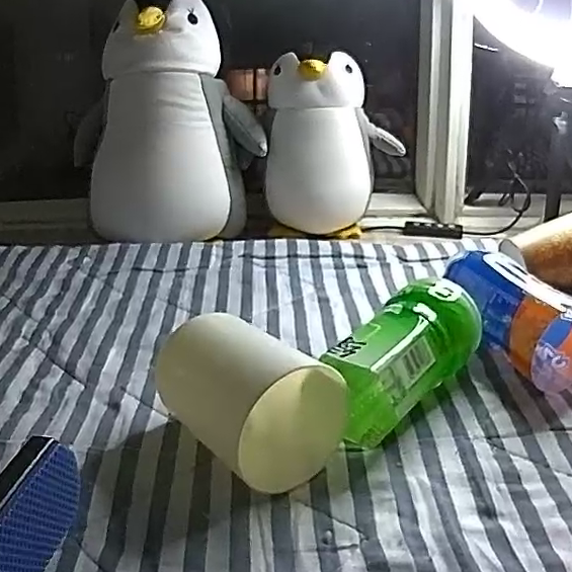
Which way would a fan aimed from the green bottle seen at (420, 338) at the cream cylindrical cup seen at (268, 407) push the air, right or left as seen by the camera? Answer: left
Taking x to grow rightward, would the offset dx = x_centre - x_object for the green bottle seen at (420, 338) be positive or negative? Answer: negative
